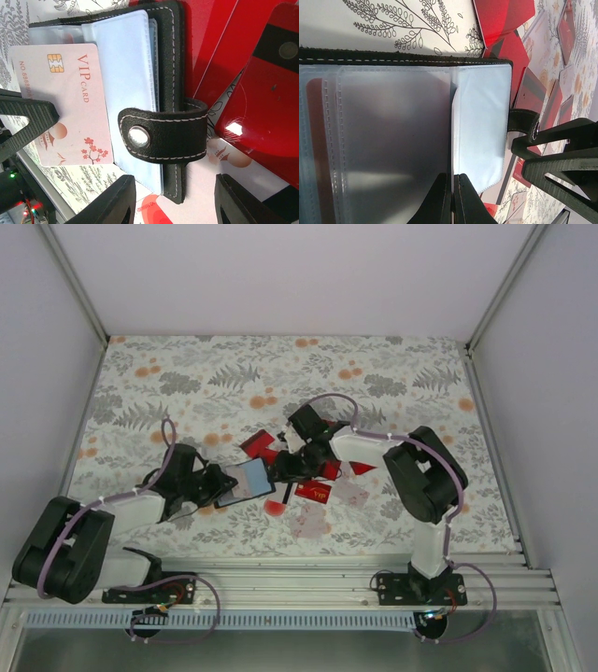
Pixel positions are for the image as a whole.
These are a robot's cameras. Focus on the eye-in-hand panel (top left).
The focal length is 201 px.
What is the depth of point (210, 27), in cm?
7.8
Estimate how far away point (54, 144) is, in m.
0.14
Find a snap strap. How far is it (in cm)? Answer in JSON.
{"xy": [162, 135], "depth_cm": 7.3}
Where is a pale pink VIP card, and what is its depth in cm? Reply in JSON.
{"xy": [68, 107], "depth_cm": 13.3}
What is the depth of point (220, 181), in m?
0.09
